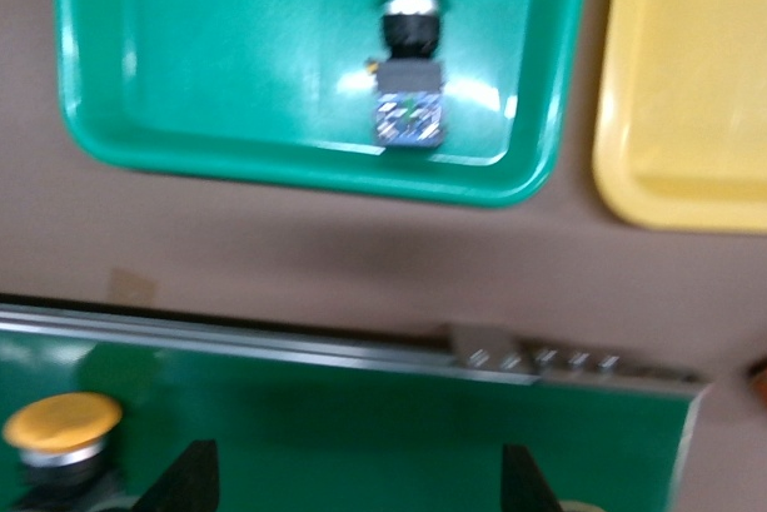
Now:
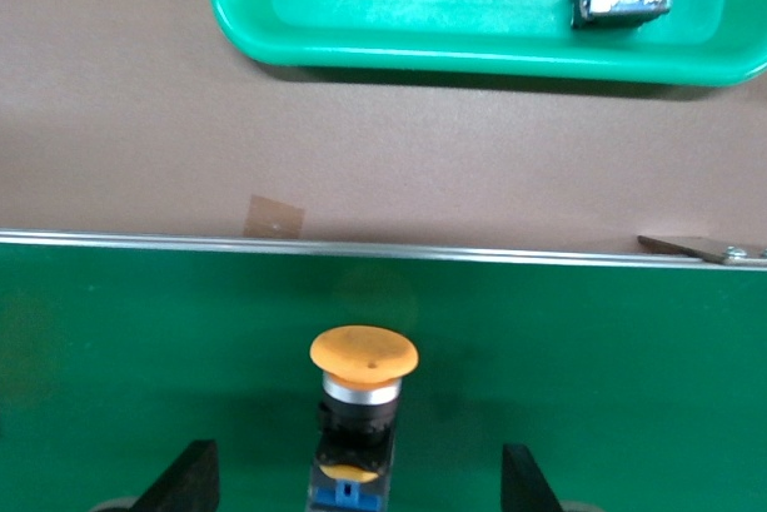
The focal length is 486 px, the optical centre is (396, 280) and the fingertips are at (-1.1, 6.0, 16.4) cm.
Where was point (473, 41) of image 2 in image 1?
[289, 154]
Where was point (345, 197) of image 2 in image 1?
[193, 274]
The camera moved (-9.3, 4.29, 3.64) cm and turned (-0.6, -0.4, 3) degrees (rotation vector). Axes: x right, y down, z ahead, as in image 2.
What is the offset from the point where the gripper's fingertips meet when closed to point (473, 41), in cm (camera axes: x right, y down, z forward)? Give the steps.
In image 1: (289, 154)
Lens distortion: small
With the camera's turn undone = (289, 154) rotated by (0.6, 0.4, -3) degrees = (286, 154)
Disparity in x = 286 - 473 = -187 px
Pixels from centre = 286 - 396 = -110 px
Depth = (focal length * move right - pixels from centre * move ahead) / disparity = (486 * (-9.3) - (-110) * 3.64) / (-187) = (-4519.8 - (-400.4)) / (-187) = -4119.4 / (-187) = 22.0 cm
Right of the camera = (x - centre x) * depth / focal length = (473 - 396) * 22.0 / 486 = 3.5 cm
Down from the camera = (y - centre y) * depth / focal length = (41 - 280) * 22.0 / 486 = -10.8 cm
Offset = (right, down, depth) - fingertips = (3.5, -10.8, 22.0) - (-1.1, 6.0, 16.4) = (4.6, -16.8, 5.6) cm
Would the fingertips close on that exact spot? no
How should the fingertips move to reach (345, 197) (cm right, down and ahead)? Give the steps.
In image 1: (193, 274)
Lens distortion: small
With the camera's turn undone = (193, 274) rotated by (0.6, 0.4, -3) degrees = (197, 279)
Disparity in x = 197 - 345 = -148 px
Pixels from centre = 197 - 396 = -199 px
Depth = (focal length * move right - pixels from centre * move ahead) / disparity = (486 * (-9.3) - (-199) * 3.64) / (-148) = (-4519.8 - (-724.36)) / (-148) = -3795.44 / (-148) = 25.6 cm
Right of the camera = (x - centre x) * depth / focal length = (345 - 396) * 25.6 / 486 = -2.7 cm
Down from the camera = (y - centre y) * depth / focal length = (197 - 280) * 25.6 / 486 = -4.4 cm
Offset = (right, down, depth) - fingertips = (-2.7, -4.4, 25.6) - (-1.1, 6.0, 16.4) = (-1.6, -10.4, 9.2) cm
Would the fingertips close on that exact spot? no
